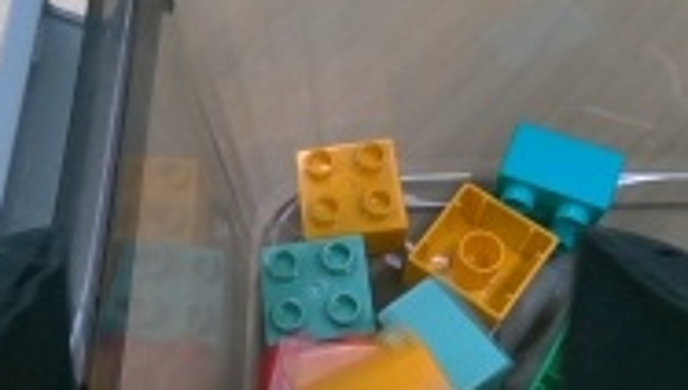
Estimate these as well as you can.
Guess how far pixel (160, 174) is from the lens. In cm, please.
approx. 16.4 cm
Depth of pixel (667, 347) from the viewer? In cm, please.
approx. 8.2 cm
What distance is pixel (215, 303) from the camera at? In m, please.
approx. 0.208 m
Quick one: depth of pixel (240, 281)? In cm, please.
approx. 24.2 cm
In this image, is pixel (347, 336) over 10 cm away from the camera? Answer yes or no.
yes
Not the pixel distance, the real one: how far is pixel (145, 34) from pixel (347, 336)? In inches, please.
approx. 4.2 in
